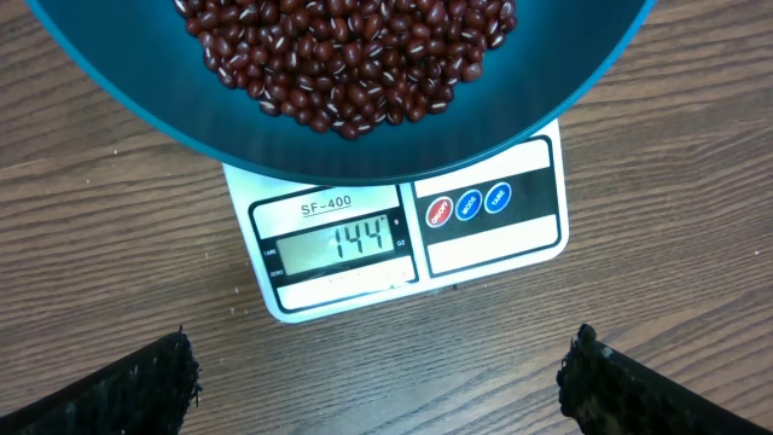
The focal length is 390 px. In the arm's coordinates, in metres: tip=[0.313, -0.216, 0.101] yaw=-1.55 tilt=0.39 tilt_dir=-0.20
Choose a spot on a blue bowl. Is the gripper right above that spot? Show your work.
Blue bowl: at (122, 36)
Spot straight below the gripper: (368, 273)
Offset right in the image ≈ -0.072 m
Offset up in the image ≈ 0.083 m
Image right, in the arm's axes = (cos(yaw), sin(yaw)) = (cos(-1.55), sin(-1.55)) = (0.021, -1.000)
Image up, in the arm's axes = (-sin(yaw), cos(yaw)) = (1.000, 0.021)
Move = offset right * image right + offset up * image up = -0.072 * (0.021, -1.000) + 0.083 * (1.000, 0.021) = (0.081, 0.074) m
Goal = tip + move = (0.313, -0.216) + (0.081, 0.074) = (0.394, -0.142) m
Distance to move = sqrt(0.081^2 + 0.074^2) = 0.110 m
Lined up (within 0.02 m)? 0.110 >= 0.02, so no
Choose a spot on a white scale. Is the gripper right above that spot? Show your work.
White scale: at (355, 247)
Spot straight below the gripper: (368, 273)
Offset right in the image ≈ -0.007 m
Offset up in the image ≈ 0.013 m
Image right, in the arm's axes = (cos(yaw), sin(yaw)) = (cos(-1.55), sin(-1.55)) = (0.021, -1.000)
Image up, in the arm's axes = (-sin(yaw), cos(yaw)) = (1.000, 0.021)
Move = offset right * image right + offset up * image up = -0.007 * (0.021, -1.000) + 0.013 * (1.000, 0.021) = (0.013, 0.007) m
Goal = tip + move = (0.313, -0.216) + (0.013, 0.007) = (0.326, -0.209) m
Distance to move = sqrt(0.013^2 + 0.007^2) = 0.015 m
Lined up (within 0.02 m)? 0.015 < 0.02, so yes
